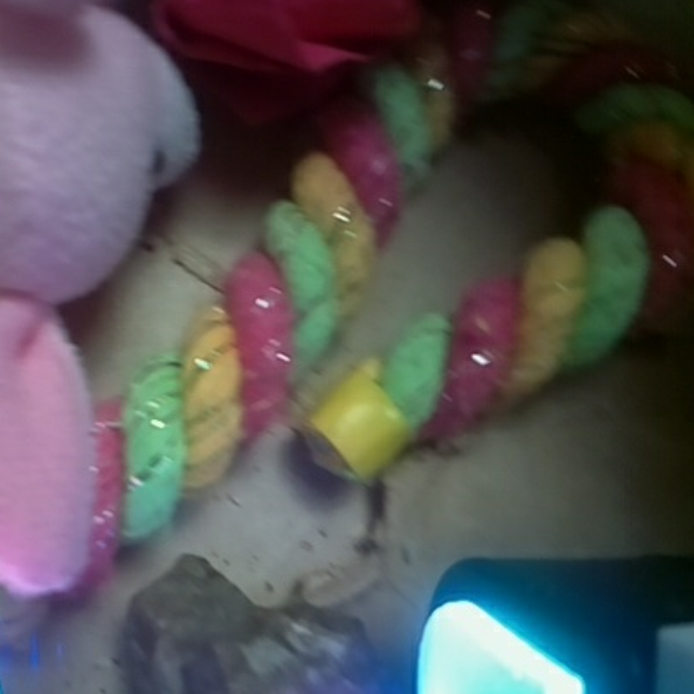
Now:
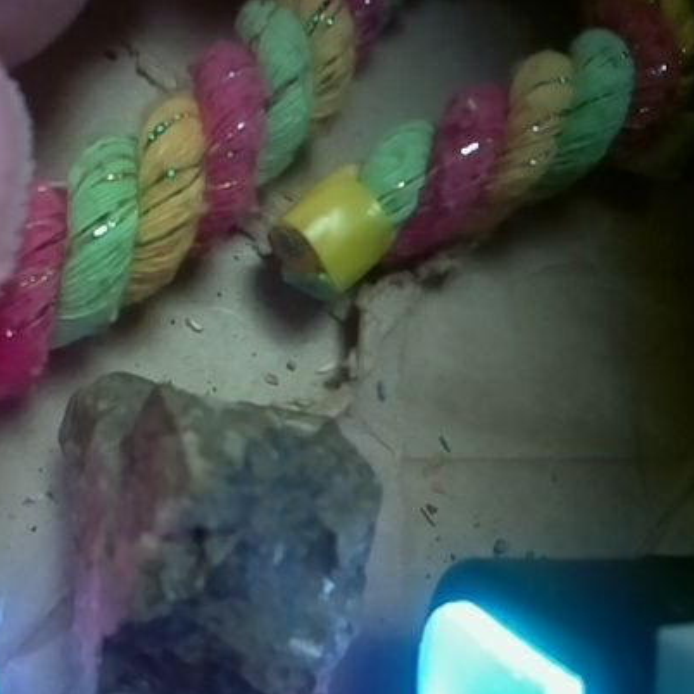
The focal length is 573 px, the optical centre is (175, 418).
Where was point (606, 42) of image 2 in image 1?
[620, 232]
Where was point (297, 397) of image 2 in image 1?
[330, 564]
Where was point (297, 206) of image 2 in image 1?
[325, 404]
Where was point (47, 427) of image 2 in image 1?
[112, 603]
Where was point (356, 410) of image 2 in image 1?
[384, 572]
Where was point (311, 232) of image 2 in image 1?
[337, 438]
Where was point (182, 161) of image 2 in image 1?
[221, 399]
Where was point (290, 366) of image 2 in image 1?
[323, 533]
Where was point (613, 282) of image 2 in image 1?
[629, 427]
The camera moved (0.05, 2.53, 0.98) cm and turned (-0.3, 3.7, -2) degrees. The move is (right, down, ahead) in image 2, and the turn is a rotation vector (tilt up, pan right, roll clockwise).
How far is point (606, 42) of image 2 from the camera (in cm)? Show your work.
Same point in image 1: (620, 232)
Lens distortion: too large to triangulate
Estimated depth: about 6.5 cm
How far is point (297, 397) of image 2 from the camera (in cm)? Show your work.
Same point in image 1: (330, 564)
Lens distortion: small
Without the rotation = (330, 564) rotated by (0.3, -3.7, 2) degrees = (286, 563)
Disparity in y = 563 - 397 = 166 px
Pixels from centre = 563 - 418 = 145 px
Depth = (focal length * move down - pixels from centre * move ahead) / disparity = (573 * 2.53 - 145 * 0.98) / 166 = (1449.69 - 142.1) / 166 = 1307.59 / 166 = 7.9 cm
